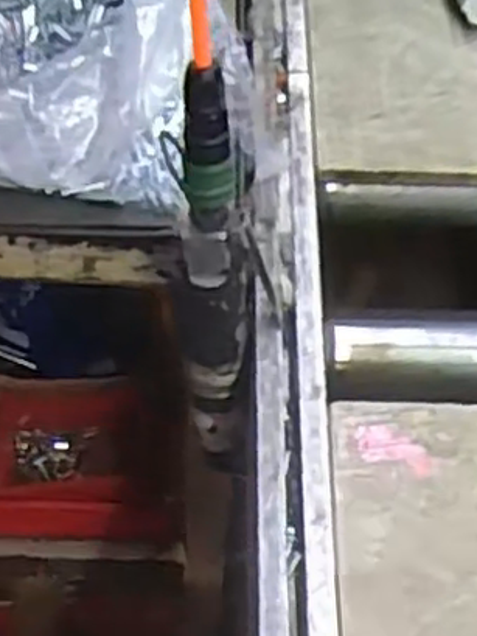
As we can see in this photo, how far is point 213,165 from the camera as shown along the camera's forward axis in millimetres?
519

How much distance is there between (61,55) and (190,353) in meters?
0.23

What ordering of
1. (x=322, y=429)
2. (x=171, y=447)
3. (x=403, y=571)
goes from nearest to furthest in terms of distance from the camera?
(x=403, y=571), (x=322, y=429), (x=171, y=447)

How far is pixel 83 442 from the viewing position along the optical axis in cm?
92.8

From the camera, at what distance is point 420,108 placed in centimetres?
73.1

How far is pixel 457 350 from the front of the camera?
2.047ft

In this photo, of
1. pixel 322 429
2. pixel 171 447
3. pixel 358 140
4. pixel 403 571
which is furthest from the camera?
pixel 171 447

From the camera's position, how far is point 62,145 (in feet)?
2.03

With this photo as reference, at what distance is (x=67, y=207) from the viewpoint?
0.63 metres

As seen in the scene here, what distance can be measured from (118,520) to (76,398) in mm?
129

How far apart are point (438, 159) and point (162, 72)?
0.20m

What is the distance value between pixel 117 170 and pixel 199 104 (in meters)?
0.13

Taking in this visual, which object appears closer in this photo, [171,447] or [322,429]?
[322,429]

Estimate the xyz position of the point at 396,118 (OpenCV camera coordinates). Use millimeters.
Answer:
(110, -136, 721)

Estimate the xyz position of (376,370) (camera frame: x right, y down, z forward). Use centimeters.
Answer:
(8.7, 3.5, 62.0)

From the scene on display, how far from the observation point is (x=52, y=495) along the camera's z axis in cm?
85.8

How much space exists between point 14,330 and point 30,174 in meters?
0.37

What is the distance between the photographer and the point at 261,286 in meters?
0.59

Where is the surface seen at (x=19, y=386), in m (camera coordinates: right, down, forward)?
(-0.216, 0.068, 0.943)

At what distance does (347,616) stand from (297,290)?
0.711 feet

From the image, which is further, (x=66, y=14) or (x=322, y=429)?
(x=66, y=14)

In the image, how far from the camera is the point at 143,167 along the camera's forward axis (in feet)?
2.10
